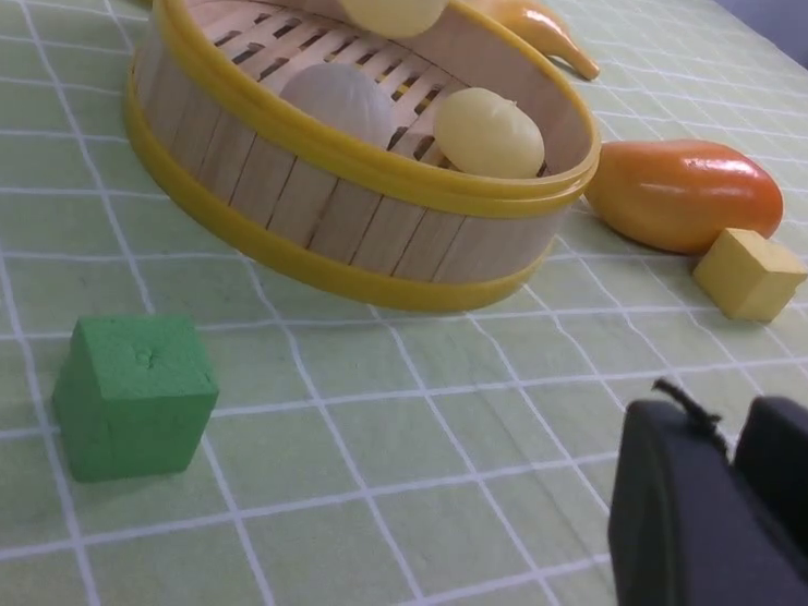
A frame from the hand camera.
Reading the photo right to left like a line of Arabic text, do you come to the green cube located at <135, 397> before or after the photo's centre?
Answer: After
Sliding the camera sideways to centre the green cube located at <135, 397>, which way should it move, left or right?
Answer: Left
